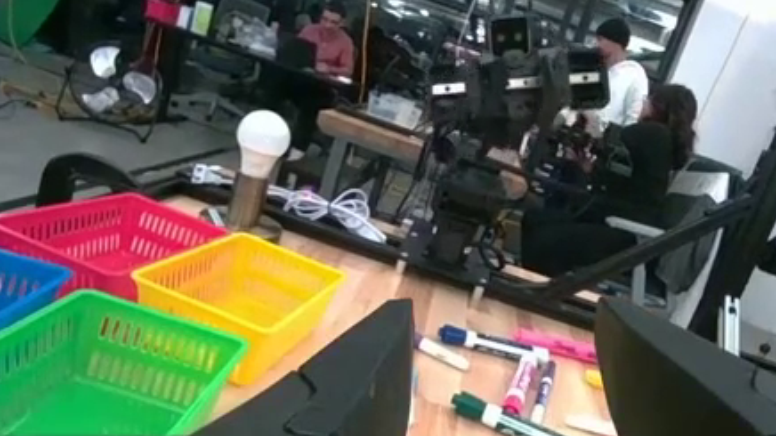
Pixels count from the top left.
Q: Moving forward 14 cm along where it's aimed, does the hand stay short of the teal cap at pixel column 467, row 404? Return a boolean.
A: True
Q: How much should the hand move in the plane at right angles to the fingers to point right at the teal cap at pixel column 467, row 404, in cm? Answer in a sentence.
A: Correction is 0.3 cm to the left and 24.4 cm down.
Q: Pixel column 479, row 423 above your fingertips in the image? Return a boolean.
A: False.
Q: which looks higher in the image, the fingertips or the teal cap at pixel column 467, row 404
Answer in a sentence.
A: The fingertips are higher in the image.
